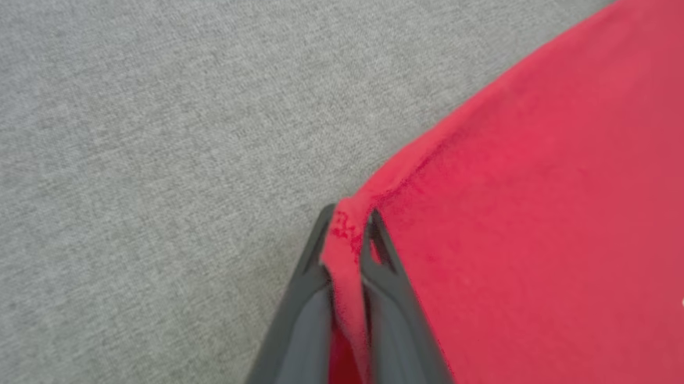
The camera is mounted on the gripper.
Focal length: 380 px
### Depth to the spot at [478, 242], please. A rough figure will do. Write numbers in words.
Thirteen centimetres

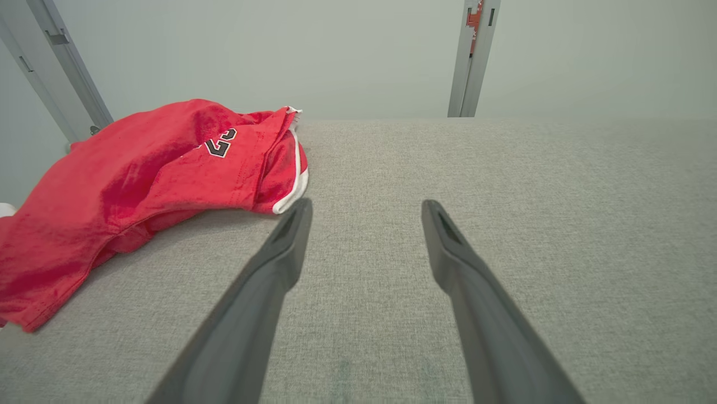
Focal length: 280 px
### Depth to the spot at [624, 81], please. A rough figure will do. Write numbers in words.
Sixty-seven centimetres

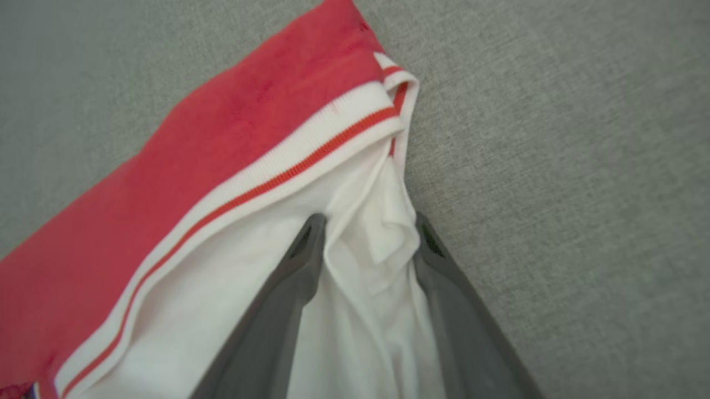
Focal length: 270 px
### Depth to the spot at [143, 144], please. A rough figure will do. Write numbers in words.
Twelve centimetres

